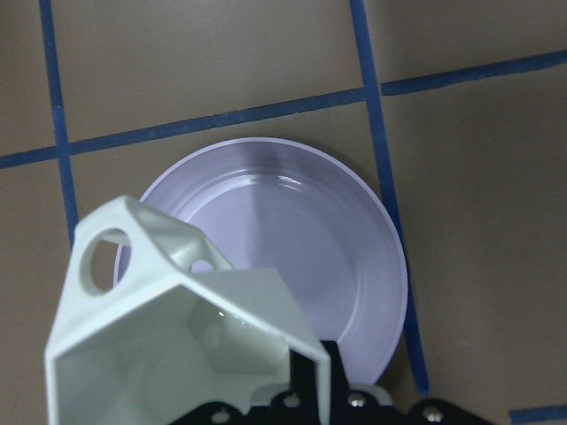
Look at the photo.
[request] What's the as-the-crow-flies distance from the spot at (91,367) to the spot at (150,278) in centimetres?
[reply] Straight line: 4 cm.
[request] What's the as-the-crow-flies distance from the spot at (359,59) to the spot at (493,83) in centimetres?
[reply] Straight line: 9 cm.
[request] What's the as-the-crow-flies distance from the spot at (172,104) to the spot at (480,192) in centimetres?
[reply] Straight line: 23 cm.
